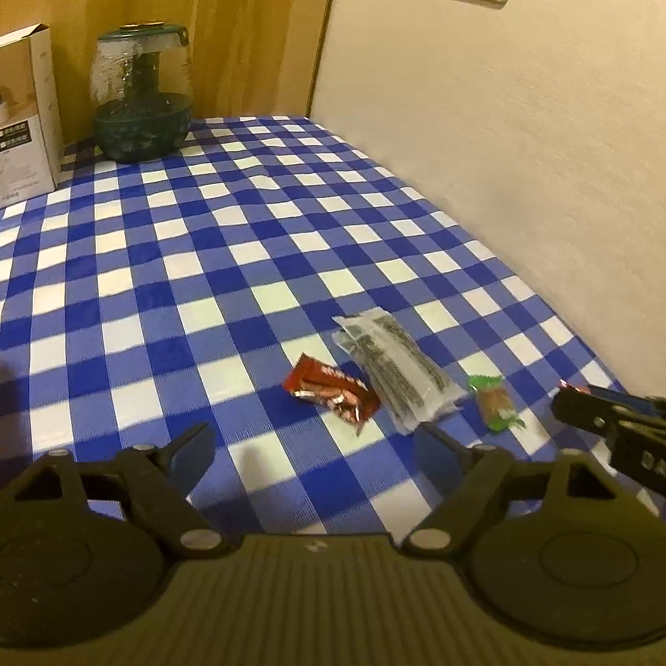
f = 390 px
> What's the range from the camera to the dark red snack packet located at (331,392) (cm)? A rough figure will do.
The dark red snack packet located at (331,392) sits about 21 centimetres away.
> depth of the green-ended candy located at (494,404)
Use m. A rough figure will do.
Roughly 0.22 metres from the viewpoint.
